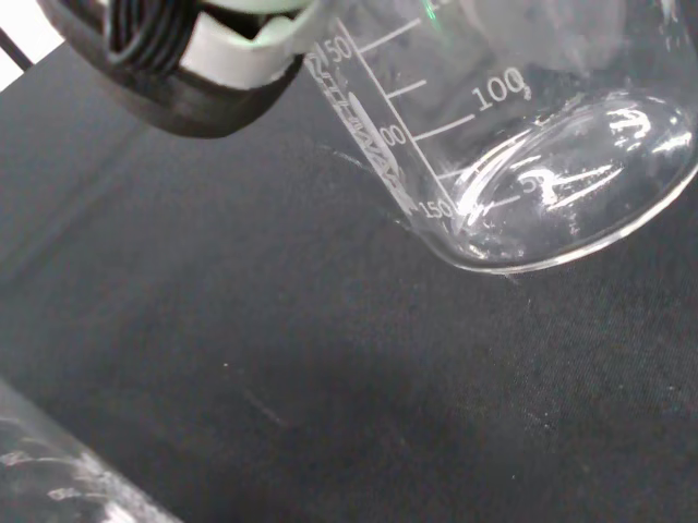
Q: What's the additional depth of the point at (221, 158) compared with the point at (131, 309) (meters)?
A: 0.061
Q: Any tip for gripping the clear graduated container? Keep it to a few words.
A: Grip gently, avoid knocking the glass
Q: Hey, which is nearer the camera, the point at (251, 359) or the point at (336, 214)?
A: point at (251, 359)
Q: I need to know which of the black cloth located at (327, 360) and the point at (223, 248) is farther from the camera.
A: point at (223, 248)
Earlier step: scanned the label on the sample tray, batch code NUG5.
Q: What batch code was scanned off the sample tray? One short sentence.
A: The scanned batch code was NUG5.
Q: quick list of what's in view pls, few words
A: Clear glassware, dark surface, part of gripper
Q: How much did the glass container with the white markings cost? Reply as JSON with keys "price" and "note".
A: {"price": null, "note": "can't tell the price from a photo"}
